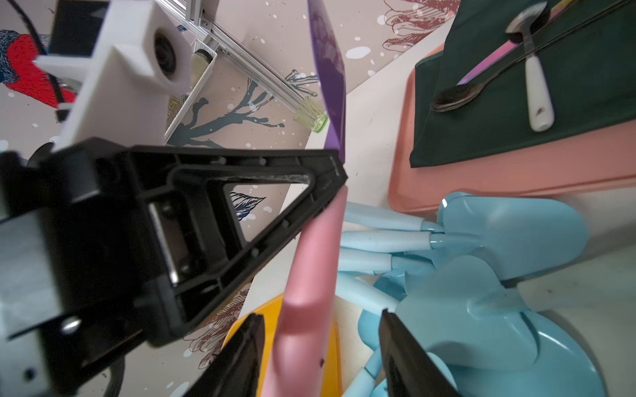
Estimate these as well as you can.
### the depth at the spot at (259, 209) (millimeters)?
approximately 682 millimeters

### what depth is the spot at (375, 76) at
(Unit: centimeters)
approximately 52.3 centimeters

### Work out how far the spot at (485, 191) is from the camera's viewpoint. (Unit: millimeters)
approximately 215 millimeters

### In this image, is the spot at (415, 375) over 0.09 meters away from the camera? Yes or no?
no

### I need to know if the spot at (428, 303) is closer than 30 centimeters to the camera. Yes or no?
yes

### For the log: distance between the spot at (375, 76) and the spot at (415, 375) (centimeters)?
approximately 56.4 centimeters

